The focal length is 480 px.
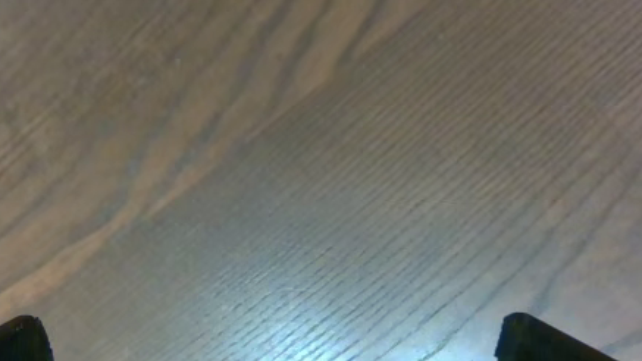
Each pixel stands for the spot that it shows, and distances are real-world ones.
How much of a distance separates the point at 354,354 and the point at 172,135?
169mm

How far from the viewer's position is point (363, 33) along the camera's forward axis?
10.46 inches

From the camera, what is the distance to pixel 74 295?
0.280m

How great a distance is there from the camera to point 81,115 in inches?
10.50

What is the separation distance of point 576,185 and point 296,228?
15.6 cm

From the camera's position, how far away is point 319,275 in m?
0.282

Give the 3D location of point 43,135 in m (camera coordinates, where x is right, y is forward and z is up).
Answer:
(-0.166, 0.268, 0.027)

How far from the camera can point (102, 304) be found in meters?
0.281

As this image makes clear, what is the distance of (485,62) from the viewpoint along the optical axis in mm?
269

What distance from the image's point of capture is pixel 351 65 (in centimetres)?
26.8

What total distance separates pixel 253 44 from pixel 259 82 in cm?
2.1

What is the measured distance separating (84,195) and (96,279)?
0.052m

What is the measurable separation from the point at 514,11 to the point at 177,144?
199 millimetres

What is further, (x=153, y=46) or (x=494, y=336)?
(x=494, y=336)

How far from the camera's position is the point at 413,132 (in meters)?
0.273

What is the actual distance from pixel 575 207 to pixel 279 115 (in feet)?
0.562

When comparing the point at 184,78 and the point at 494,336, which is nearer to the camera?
the point at 184,78

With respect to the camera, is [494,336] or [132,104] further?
[494,336]

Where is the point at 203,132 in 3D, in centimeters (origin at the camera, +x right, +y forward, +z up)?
(-6.8, 27.0, 2.8)

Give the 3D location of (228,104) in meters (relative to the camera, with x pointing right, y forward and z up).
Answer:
(-0.053, 0.269, 0.043)

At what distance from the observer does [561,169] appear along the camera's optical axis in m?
0.277
